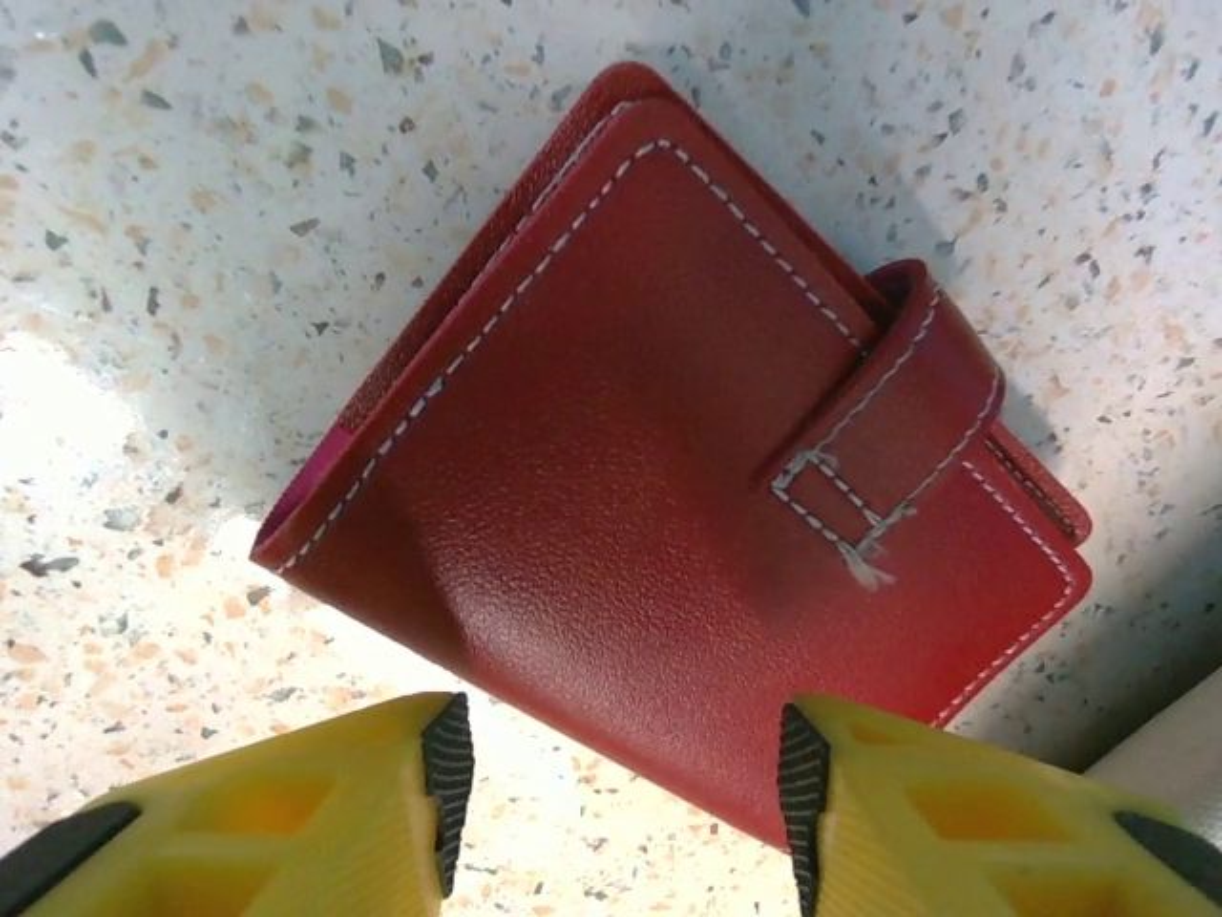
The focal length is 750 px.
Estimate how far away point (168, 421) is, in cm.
9.4
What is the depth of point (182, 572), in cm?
10.1
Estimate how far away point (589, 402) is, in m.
0.089
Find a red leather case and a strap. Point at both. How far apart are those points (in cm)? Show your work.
Red leather case: at (650, 497), depth ~ 9.4 cm
Strap: at (888, 411), depth ~ 9.5 cm
Gap in the image plane ~ 3.3 cm
Depth gap = 9.5 - 9.4 = 0.1 cm
Distance = sqrt(gap in the image plane**2 + depth gap**2) = sqrt(3.3**2 + 0.1**2) = 3.3 cm
